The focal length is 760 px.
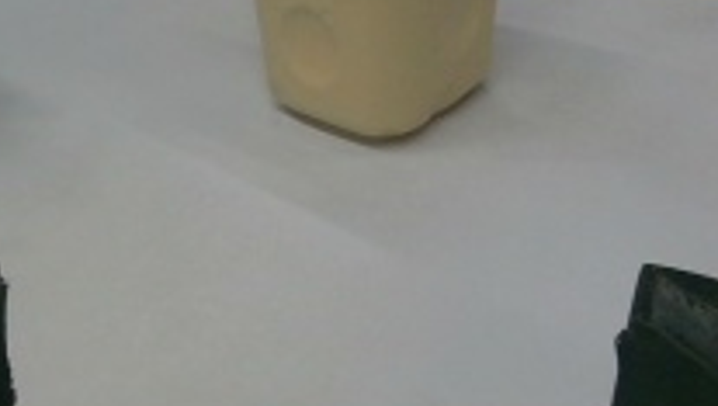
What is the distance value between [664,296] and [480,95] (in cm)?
27.2

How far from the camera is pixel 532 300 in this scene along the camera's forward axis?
0.250m

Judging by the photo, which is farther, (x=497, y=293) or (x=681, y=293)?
(x=497, y=293)

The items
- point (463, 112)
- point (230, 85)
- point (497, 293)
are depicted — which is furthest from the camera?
point (230, 85)

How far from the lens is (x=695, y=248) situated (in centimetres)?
26.8

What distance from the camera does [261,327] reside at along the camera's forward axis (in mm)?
244

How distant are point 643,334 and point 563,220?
0.636ft

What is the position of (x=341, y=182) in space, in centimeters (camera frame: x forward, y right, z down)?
(30.8, -0.8, -0.8)

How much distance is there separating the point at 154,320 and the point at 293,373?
5.4cm

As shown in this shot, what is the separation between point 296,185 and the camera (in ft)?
1.009

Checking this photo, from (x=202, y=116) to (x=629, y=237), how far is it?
0.630 ft

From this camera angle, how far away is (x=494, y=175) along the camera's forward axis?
307mm

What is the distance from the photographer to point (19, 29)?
457 millimetres

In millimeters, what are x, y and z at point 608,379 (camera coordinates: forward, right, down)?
(224, 69, 51)

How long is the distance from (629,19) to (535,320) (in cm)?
22.0

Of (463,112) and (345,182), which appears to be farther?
(463,112)

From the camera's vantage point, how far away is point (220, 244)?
279 millimetres

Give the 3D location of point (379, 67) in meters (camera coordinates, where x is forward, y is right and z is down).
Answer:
(0.300, 0.007, -0.051)

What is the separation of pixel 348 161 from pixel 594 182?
9.4cm

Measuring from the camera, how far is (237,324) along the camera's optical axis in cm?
24.5

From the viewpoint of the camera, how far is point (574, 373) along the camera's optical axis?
227 millimetres

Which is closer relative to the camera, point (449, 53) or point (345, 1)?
point (345, 1)

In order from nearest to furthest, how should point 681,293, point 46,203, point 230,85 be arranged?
point 681,293
point 46,203
point 230,85
